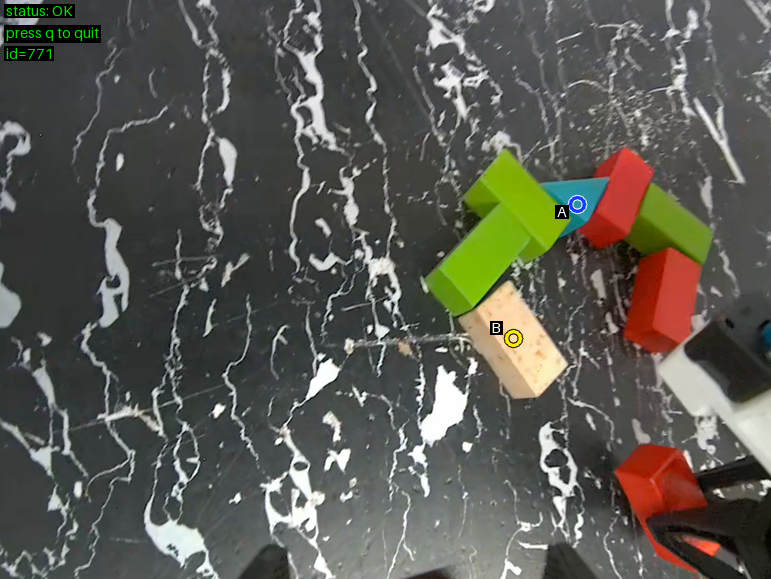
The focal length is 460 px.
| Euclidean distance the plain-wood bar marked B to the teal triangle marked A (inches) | 4 |
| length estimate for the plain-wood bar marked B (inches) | 2 |
